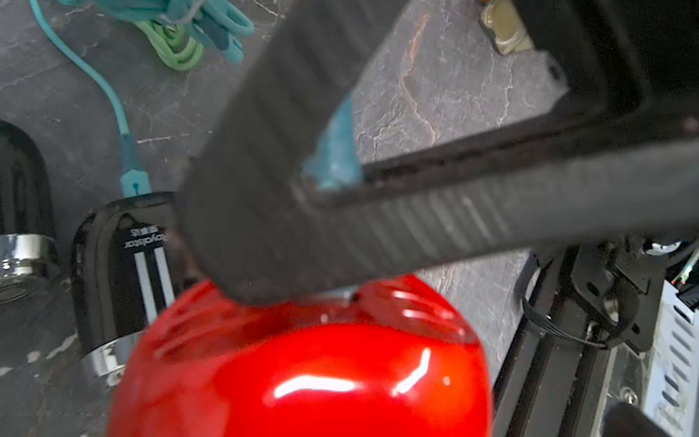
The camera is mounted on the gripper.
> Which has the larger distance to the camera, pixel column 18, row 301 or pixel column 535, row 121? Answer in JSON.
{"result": "pixel column 18, row 301"}
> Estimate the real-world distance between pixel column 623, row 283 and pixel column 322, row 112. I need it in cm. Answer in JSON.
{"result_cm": 30.7}
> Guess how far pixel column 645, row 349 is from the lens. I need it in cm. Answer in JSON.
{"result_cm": 28.4}
